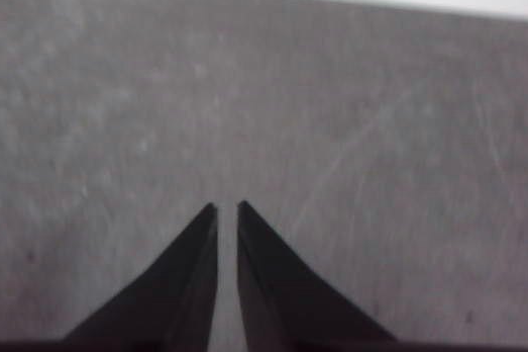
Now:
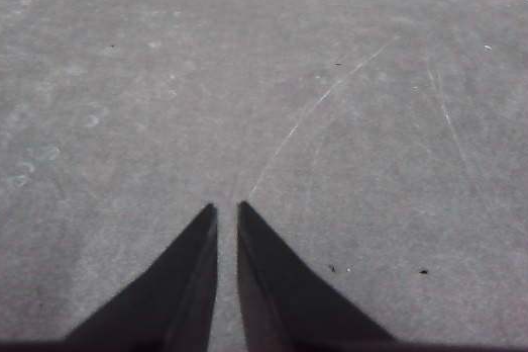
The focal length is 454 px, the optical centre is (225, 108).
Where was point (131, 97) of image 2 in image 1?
[178, 122]
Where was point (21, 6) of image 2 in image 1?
[75, 28]
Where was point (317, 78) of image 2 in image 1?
[361, 108]
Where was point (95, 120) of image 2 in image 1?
[143, 145]
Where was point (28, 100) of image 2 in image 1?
[82, 122]
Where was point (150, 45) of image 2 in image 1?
[196, 69]
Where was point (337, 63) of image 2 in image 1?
[381, 93]
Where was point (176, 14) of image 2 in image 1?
[220, 38]
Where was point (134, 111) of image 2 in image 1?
[181, 137]
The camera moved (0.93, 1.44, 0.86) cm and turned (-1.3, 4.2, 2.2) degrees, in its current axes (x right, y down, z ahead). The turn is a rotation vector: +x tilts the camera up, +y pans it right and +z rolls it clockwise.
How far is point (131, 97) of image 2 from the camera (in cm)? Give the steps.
Same point in image 1: (178, 122)
Lens distortion: small
Corrected for the turn = (178, 122) rotated by (1.3, -4.2, -2.2) degrees = (144, 114)
Shift in y = 114 - 97 = 17 px
Pixels from centre = 114 - 108 = 6 px
Depth = (focal length * move down - pixels from centre * move ahead) / shift = (454 * 1.44 - 6 * 0.86) / 17 = (653.76 - 5.16) / 17 = 648.6 / 17 = 38.2 cm
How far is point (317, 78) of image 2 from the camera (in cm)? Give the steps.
Same point in image 1: (361, 108)
Lens distortion: small
Corrected for the turn = (361, 108) rotated by (1.3, -4.2, -2.2) degrees = (325, 93)
Shift in y = 93 - 78 = 15 px
Pixels from centre = 93 - 108 = -15 px
Depth = (focal length * move down - pixels from centre * move ahead) / shift = (454 * 1.44 - (-15) * 0.86) / 15 = (653.76 - (-12.9)) / 15 = 666.66 / 15 = 44.4 cm
